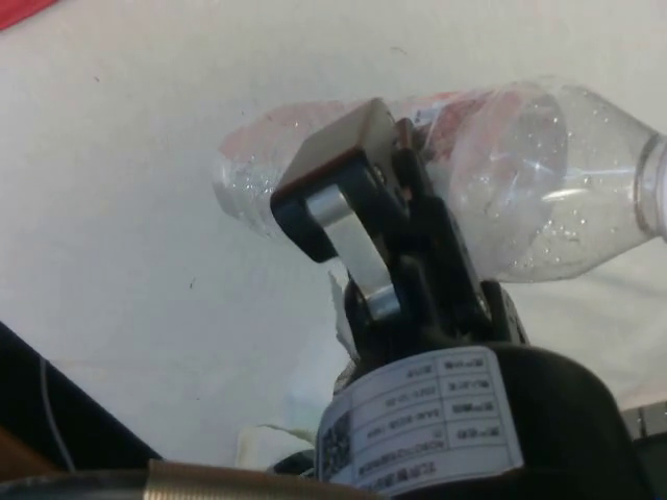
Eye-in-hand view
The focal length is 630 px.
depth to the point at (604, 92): 22.5 in
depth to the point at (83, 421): 37.1 in
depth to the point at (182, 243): 26.4 in
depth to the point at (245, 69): 21.5 in
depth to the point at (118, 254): 26.6 in
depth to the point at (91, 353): 30.7 in
